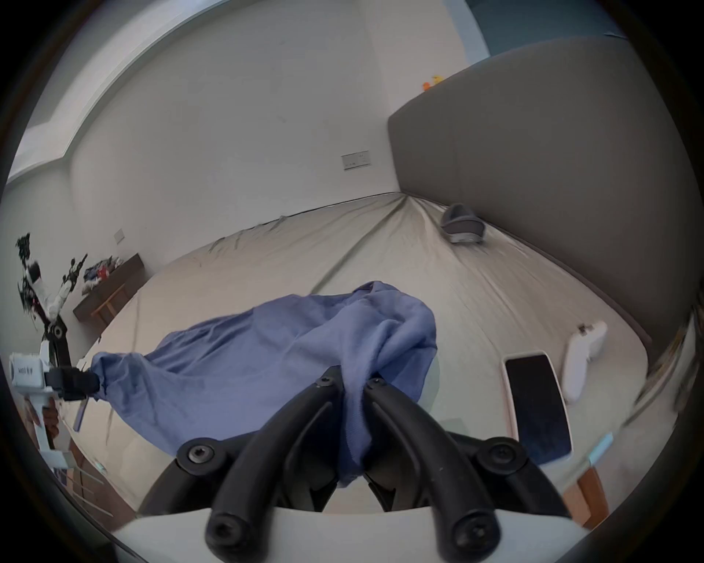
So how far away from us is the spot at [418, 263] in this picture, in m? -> 0.463 meters.
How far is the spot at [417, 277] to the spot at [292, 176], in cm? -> approx 116.5 centimeters
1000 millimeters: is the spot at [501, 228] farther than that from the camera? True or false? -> false
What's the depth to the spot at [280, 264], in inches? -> It's about 25.3 inches away.
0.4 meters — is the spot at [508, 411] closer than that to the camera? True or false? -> true
